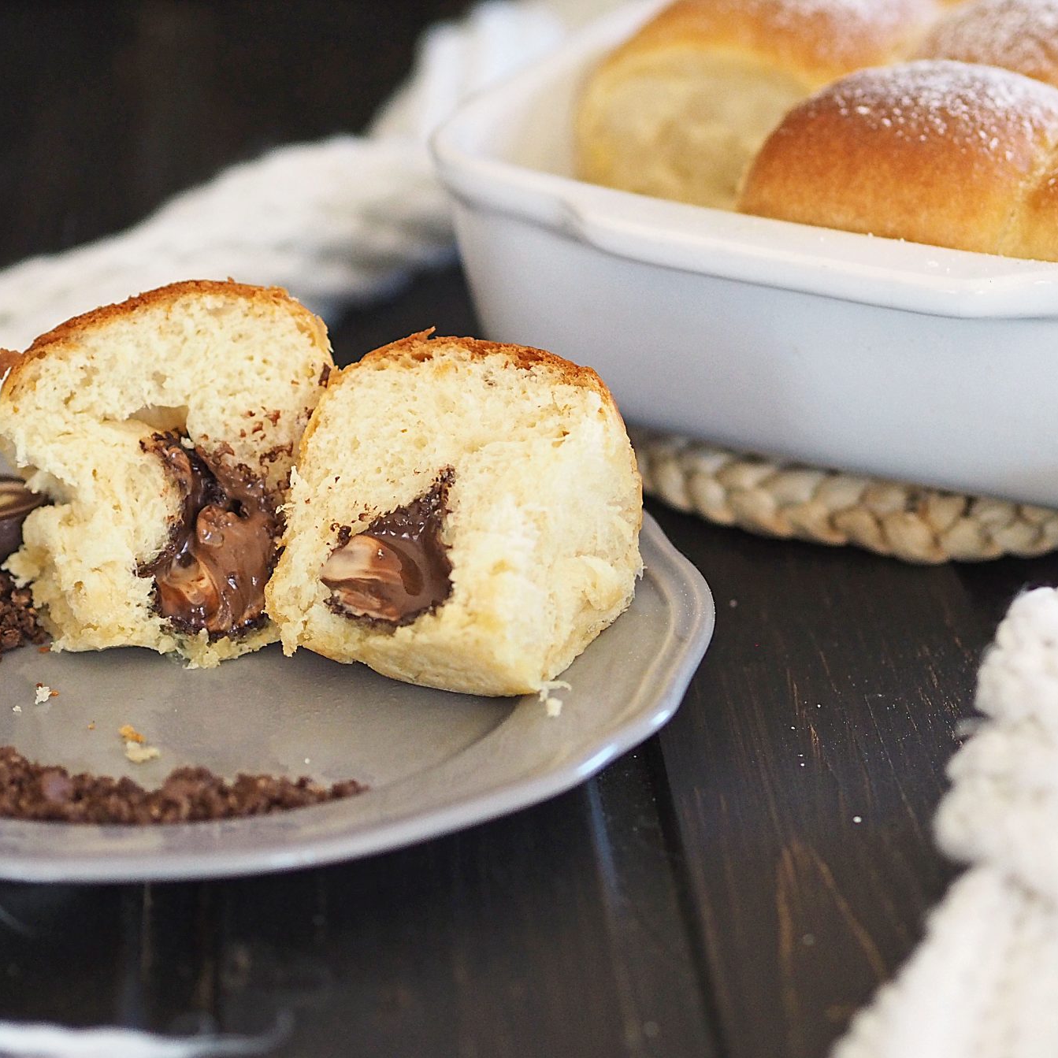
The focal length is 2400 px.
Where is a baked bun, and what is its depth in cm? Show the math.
Pixel: (161, 465)
Edges: (112, 645), (209, 284)
Span in the image = √((209 − 112)² + (645 − 284)²) = 374 px
True span ≈ 6.9 cm
Distance = focal length × true span / span in the image = 2400 × 6.9 / 374 = 44.3 cm
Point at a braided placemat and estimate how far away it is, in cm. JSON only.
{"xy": [862, 508], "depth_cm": 48.8}
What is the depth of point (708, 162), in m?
0.543
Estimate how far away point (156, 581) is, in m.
0.442
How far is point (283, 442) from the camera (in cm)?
45.1
